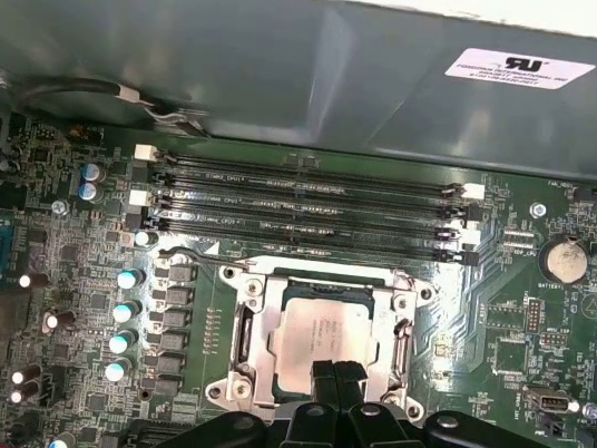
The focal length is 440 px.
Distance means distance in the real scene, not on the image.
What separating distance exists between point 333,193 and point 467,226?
63mm

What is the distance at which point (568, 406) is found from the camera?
20.0 cm

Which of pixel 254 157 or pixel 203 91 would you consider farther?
pixel 254 157

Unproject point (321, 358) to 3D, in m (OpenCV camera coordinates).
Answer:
(0.010, 0.061, 0.201)

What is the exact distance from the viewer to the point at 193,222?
0.683 feet

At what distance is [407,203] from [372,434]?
0.126 m

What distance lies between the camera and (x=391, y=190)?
21.1cm

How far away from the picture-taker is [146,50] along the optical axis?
0.128 m

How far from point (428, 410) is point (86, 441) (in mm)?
160

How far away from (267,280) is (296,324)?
0.079 ft

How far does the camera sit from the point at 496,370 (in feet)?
0.696

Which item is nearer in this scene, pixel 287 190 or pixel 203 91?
pixel 203 91

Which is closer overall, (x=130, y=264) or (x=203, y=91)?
(x=203, y=91)

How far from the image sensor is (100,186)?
0.208m

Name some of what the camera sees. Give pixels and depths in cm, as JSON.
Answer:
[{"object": "green board", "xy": [510, 319], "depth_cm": 21.3}, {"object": "cpu cover", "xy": [404, 331], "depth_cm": 20.5}]

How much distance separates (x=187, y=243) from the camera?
209mm

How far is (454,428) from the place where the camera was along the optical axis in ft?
0.349

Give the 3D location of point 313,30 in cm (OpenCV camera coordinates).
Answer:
(0.4, -4.5, 10.1)
